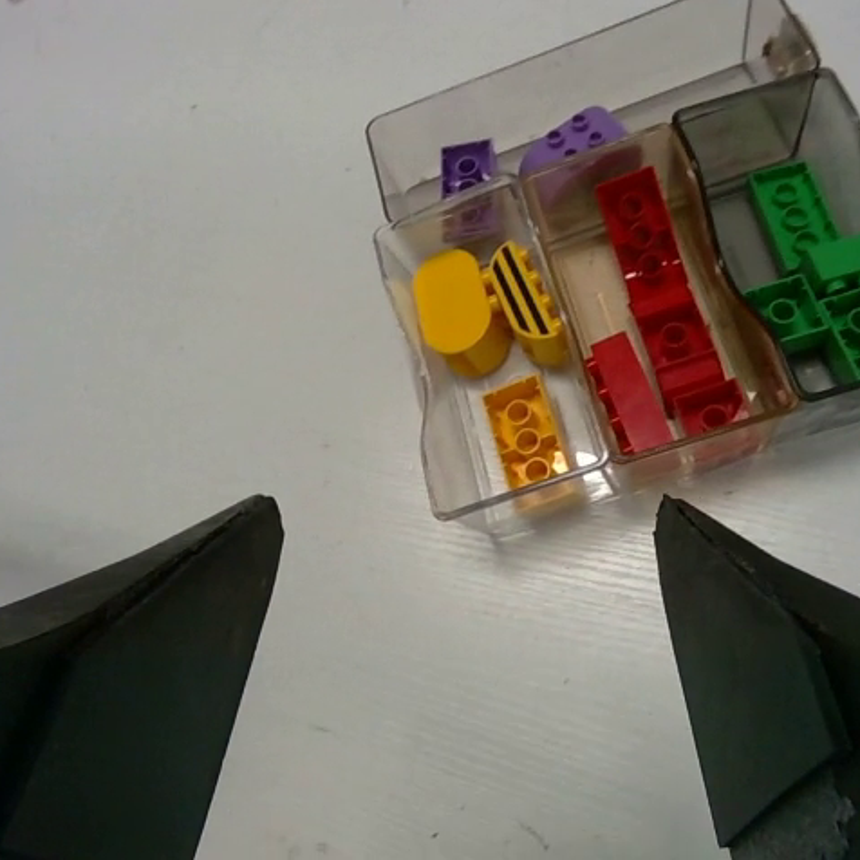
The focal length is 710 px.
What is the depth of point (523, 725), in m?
0.330
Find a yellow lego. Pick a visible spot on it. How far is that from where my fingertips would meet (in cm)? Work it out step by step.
Where the fingertips would meet: pixel (467, 515), depth ~ 14.9 cm
Yellow lego: pixel (463, 327), depth ~ 36.4 cm
Ahead = object depth - fingertip depth = 36.4 - 14.9 = 21.5 cm
Right of the fingertips ~ -1.1 cm
Down from the fingertips ~ -7.3 cm
Distance = sqrt(ahead**2 + right**2 + down**2) = sqrt(21.5**2 + (-1.1)**2 + (-7.3)**2) = 22.7 cm
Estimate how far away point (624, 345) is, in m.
0.342
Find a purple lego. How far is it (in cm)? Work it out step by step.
Location: (467, 163)
Opposite edges: (441, 173), (496, 162)
Apparent span = sqrt((496 - 441)**2 + (173 - 162)**2) = 56 px
Physical span ~ 3.3 cm
Distance from the camera = focal length * physical span / apparent span = 710 * 3.3 / 56 = 41.8 cm
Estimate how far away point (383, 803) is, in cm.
33.2
